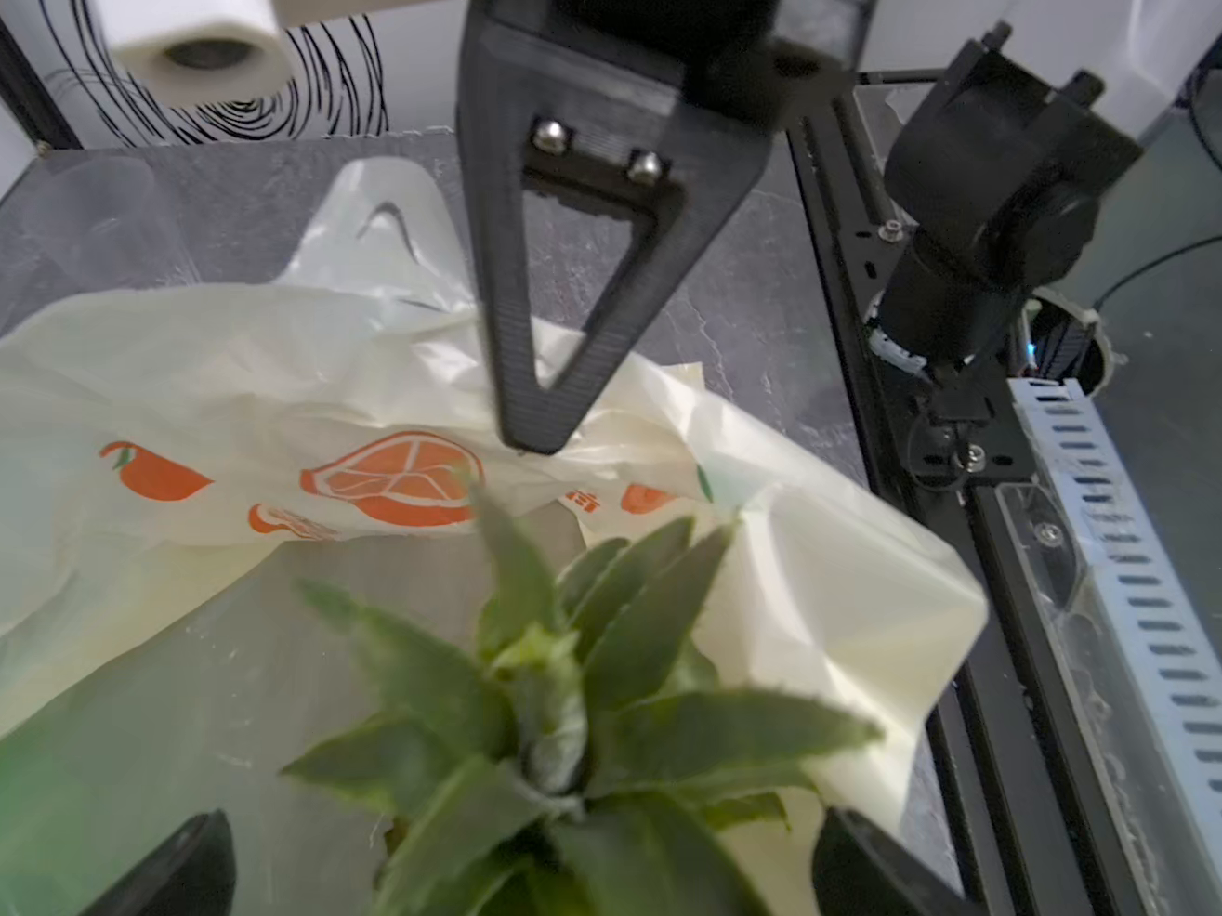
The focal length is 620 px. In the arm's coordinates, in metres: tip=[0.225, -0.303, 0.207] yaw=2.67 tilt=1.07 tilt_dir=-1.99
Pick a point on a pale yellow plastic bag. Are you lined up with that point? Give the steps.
Pale yellow plastic bag: at (121, 408)
Where the gripper would land if lowered vertically: (563, 906)
Offset right in the picture ≈ -0.108 m
Offset up in the picture ≈ 0.098 m
Picture right, in the arm's axes = (cos(yaw), sin(yaw)) = (cos(2.67), sin(2.67)) = (-0.891, 0.454)
Picture up, in the arm's axes = (-sin(yaw), cos(yaw)) = (-0.454, -0.891)
Move = offset right * picture right + offset up * picture up = -0.108 * (-0.891, 0.454) + 0.098 * (-0.454, -0.891) = (0.052, -0.136) m
New position = tip + move = (0.225, -0.303) + (0.052, -0.136) = (0.277, -0.439) m
Length of the move = sqrt(0.052^2 + (-0.136)^2) = 0.146 m
Lined up (within 0.02 m)? 0.146 >= 0.02, so no
